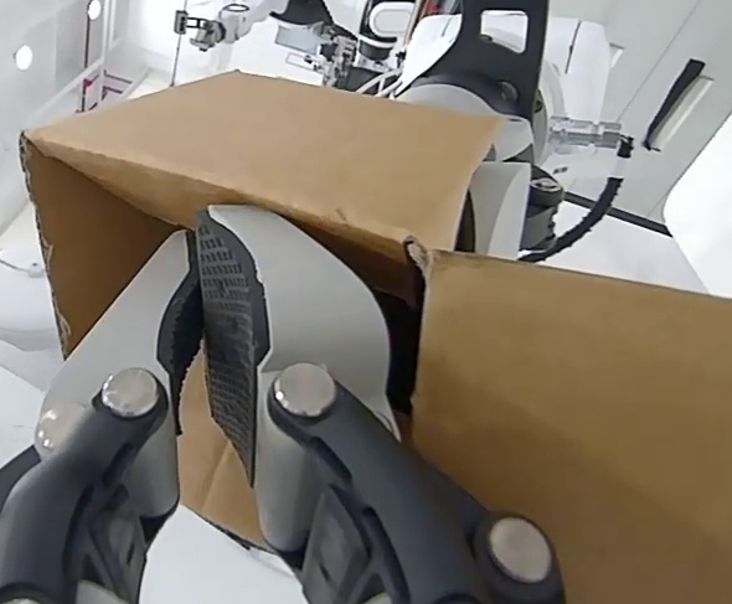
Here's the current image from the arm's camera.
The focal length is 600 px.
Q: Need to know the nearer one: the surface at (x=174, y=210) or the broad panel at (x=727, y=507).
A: The broad panel at (x=727, y=507)
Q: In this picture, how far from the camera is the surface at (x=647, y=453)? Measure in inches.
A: 3.8 inches
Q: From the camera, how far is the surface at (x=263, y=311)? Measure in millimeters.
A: 94 millimeters
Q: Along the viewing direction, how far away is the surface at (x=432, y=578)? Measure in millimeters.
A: 67 millimeters
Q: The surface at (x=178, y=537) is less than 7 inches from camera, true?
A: No
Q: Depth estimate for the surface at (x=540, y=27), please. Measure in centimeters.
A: 24.5 centimeters
